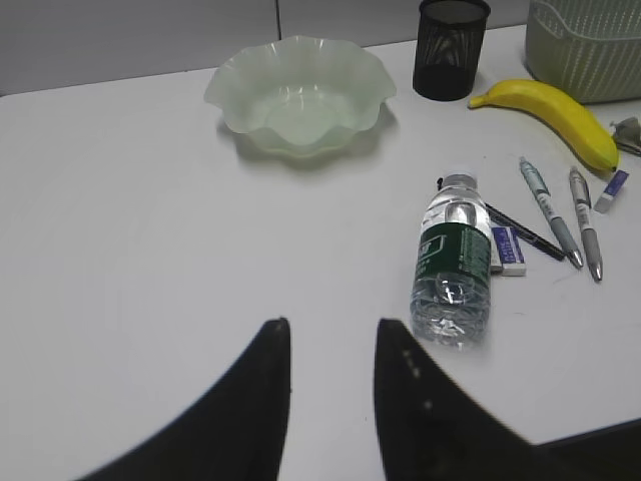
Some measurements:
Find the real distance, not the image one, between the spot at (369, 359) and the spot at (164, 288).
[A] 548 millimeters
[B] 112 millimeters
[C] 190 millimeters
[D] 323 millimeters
C

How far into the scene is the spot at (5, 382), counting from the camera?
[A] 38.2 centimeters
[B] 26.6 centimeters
A

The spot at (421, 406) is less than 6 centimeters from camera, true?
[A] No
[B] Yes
A

